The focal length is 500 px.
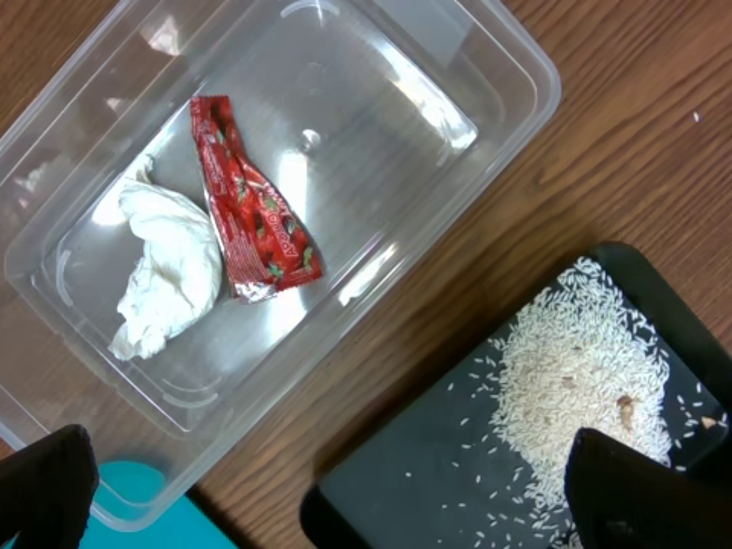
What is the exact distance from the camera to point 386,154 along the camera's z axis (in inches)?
13.12

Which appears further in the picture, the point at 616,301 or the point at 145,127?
the point at 616,301

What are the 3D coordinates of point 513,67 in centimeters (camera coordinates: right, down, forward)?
(7.4, -10.5, 25.7)

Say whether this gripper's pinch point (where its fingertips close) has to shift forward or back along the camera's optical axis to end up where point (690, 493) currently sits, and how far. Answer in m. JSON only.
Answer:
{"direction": "back", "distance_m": 0.024}

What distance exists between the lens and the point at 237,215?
1.013 feet

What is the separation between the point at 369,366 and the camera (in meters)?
0.348

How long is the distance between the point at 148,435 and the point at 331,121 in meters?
0.256

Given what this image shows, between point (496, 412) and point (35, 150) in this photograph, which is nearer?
point (35, 150)

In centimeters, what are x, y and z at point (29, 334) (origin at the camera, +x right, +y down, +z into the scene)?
(-24.1, 4.3, 33.5)

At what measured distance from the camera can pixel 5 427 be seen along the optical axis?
23.3 centimetres

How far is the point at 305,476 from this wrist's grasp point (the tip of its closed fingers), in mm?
284

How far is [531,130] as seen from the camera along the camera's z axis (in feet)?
0.771

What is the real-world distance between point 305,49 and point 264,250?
0.451 ft

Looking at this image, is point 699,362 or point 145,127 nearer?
point 145,127

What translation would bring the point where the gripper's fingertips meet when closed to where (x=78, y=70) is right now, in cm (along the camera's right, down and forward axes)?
(-13.3, -13.4, 13.6)

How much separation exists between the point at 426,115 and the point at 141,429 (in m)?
0.296

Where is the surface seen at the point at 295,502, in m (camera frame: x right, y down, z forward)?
(-0.052, 0.165, 0.355)

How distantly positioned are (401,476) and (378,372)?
0.077 metres

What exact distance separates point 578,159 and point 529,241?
0.207 feet

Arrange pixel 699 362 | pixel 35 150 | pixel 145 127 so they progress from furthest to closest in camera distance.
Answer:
pixel 699 362 → pixel 145 127 → pixel 35 150

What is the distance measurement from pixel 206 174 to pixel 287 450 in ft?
0.655

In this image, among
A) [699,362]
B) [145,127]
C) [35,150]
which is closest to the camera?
[35,150]

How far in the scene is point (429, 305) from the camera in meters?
0.346

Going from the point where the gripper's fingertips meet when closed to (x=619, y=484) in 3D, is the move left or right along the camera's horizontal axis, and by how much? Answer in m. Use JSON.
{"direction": "right", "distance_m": 0.048}

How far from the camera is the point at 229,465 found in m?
0.351

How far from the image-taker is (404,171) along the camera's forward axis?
1.099ft

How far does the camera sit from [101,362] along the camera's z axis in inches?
13.33
